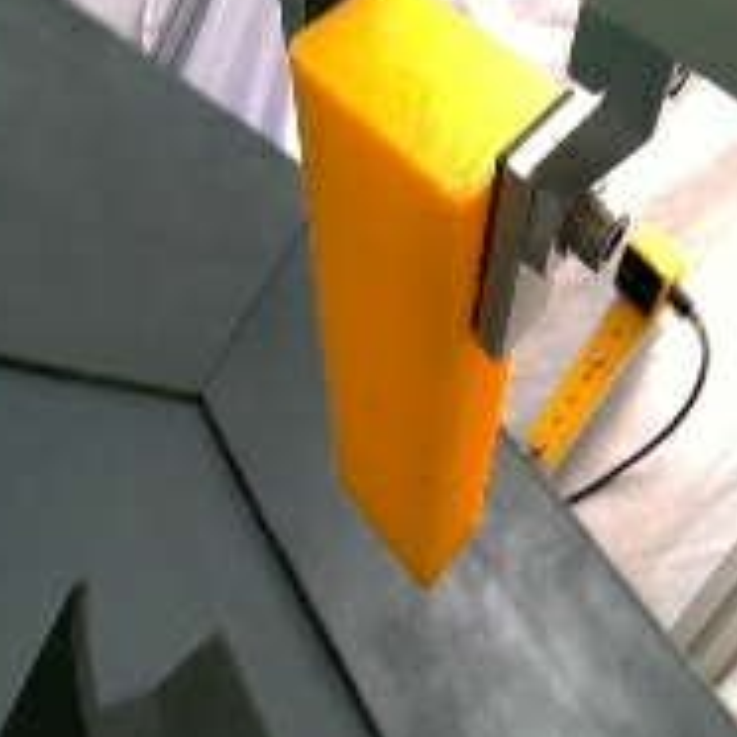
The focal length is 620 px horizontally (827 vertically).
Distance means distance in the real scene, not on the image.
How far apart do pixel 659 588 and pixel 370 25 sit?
1.721ft

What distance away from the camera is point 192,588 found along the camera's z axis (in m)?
0.402

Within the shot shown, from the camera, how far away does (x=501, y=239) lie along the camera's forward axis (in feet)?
0.363

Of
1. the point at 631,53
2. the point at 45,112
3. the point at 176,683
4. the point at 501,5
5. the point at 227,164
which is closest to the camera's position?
the point at 631,53

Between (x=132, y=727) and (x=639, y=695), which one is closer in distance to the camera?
(x=132, y=727)

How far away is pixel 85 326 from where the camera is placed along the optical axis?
460 millimetres

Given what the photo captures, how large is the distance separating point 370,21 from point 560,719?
1.299 ft

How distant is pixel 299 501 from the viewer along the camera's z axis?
0.498m

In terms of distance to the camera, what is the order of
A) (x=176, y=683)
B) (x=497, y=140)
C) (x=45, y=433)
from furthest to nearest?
(x=45, y=433) → (x=176, y=683) → (x=497, y=140)

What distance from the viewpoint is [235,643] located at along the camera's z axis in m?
0.396

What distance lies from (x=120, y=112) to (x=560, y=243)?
18.21 inches

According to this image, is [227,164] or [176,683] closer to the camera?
[176,683]

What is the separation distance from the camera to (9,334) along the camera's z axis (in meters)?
0.417

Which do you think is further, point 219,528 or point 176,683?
point 219,528

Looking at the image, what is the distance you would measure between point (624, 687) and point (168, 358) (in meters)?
0.397

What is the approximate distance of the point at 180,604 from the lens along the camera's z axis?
0.386m

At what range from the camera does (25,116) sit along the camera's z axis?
0.426m

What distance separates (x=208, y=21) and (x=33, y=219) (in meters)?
0.639

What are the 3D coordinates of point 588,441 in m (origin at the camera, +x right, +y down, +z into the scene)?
(0.213, 0.053, 0.597)

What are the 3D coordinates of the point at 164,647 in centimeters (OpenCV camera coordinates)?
(-11.6, 11.9, 35.6)

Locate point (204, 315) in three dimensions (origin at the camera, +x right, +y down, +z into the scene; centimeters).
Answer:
(-14.5, -3.6, 55.0)

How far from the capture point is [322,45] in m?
0.124

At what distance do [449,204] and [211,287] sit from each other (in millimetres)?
476
